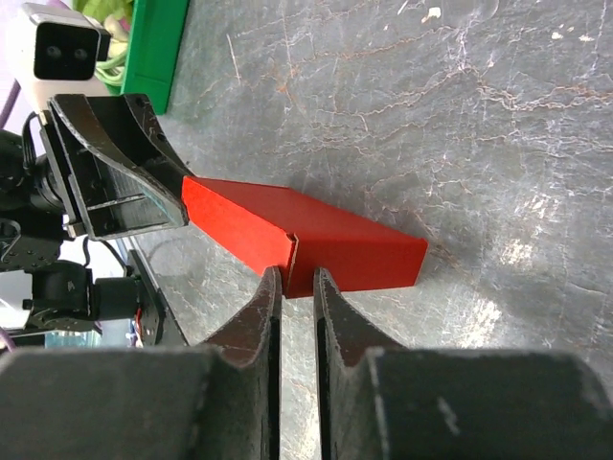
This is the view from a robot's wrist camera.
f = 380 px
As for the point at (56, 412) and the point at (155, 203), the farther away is the point at (155, 203).
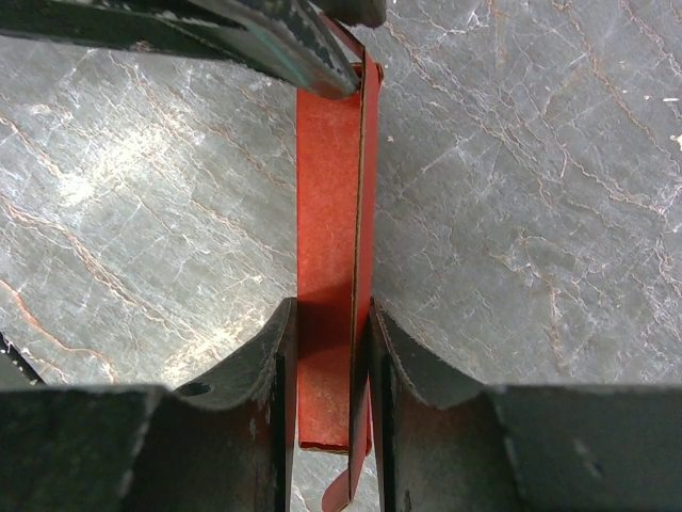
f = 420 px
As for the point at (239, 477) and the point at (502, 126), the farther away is the point at (502, 126).
